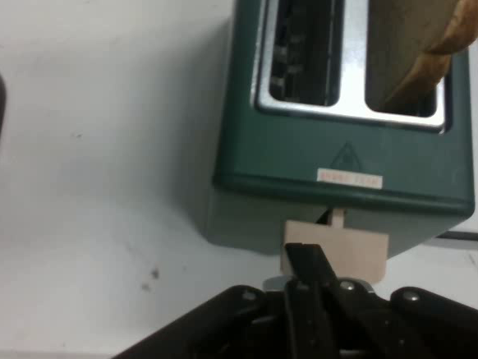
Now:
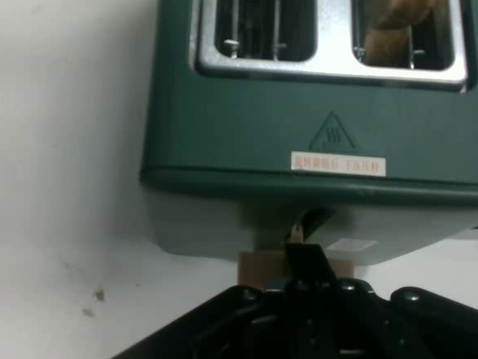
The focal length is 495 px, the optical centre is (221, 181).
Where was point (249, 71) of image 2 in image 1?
[292, 111]
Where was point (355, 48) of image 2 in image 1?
[366, 98]
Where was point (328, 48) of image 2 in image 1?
[347, 97]
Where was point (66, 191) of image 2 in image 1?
[131, 189]
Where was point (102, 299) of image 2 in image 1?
[157, 277]
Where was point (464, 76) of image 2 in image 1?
[442, 122]
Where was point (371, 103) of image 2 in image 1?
[375, 138]
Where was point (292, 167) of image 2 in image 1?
[318, 179]
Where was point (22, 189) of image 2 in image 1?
[97, 186]
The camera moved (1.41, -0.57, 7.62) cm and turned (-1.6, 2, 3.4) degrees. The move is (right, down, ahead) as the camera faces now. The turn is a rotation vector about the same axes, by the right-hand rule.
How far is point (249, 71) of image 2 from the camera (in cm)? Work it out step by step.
Match in image 1: (292, 111)
Lens distortion: small
With the camera's turn undone = (292, 111) rotated by (1.6, -2, -3.4) degrees = (270, 94)
Parallax in y = 94 - 71 = 23 px
Pixels from centre = 94 - 181 = -87 px
Depth = (focal length * move down - pixels from centre * move ahead) / parallax = (495 * (-0.57) - (-87) * 7.62) / 23 = (-282.15 - (-662.94)) / 23 = 380.79 / 23 = 16.6 cm
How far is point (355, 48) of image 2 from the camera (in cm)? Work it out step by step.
Match in image 1: (366, 98)
Lens distortion: small
With the camera's turn undone = (366, 98) rotated by (1.6, -2, -3.4) degrees = (343, 77)
Parallax in y = 77 - 48 = 29 px
Pixels from centre = 77 - 181 = -104 px
Depth = (focal length * move down - pixels from centre * move ahead) / parallax = (495 * (-0.57) - (-104) * 7.62) / 29 = (-282.15 - (-792.48)) / 29 = 510.33 / 29 = 17.6 cm
